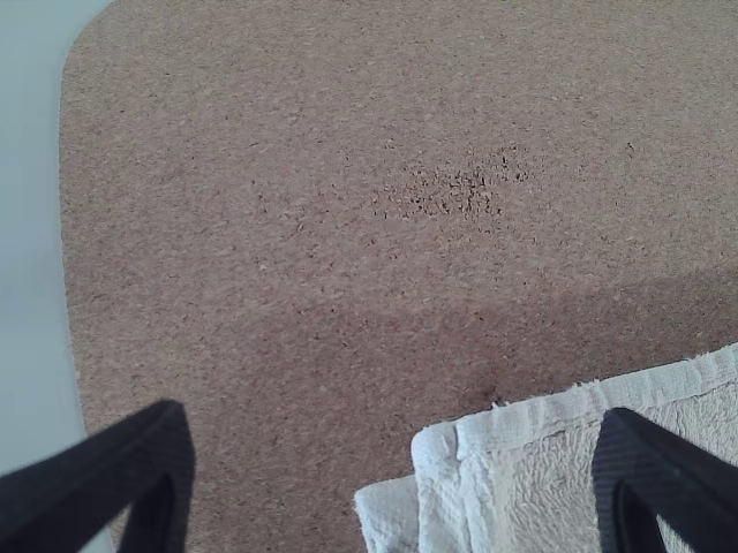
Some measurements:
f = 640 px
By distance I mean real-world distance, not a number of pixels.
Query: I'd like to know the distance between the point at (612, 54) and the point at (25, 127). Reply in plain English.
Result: My estimate is 22.2 centimetres.
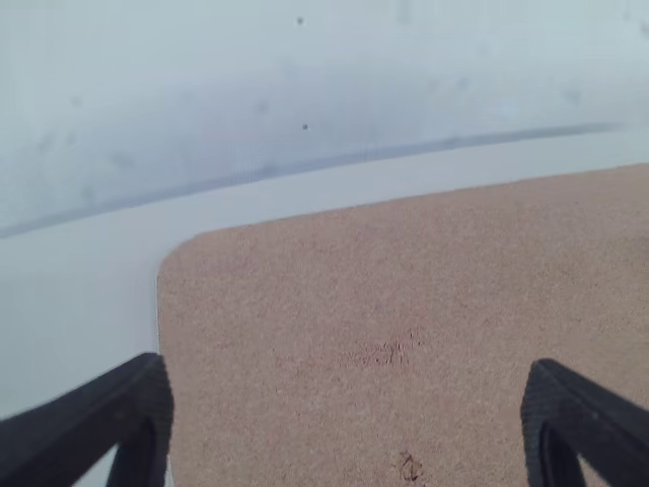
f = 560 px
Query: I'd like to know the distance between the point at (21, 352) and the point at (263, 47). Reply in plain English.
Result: My estimate is 44.4 centimetres.
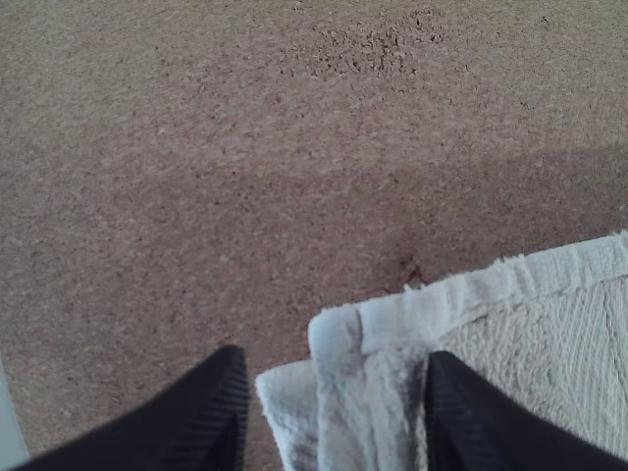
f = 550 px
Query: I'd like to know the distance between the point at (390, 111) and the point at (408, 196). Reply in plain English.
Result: My estimate is 2.5 centimetres.
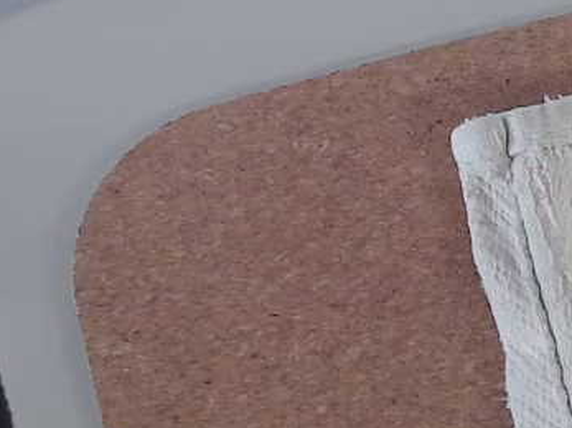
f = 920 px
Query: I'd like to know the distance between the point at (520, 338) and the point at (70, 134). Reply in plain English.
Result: My estimate is 11.6 centimetres.
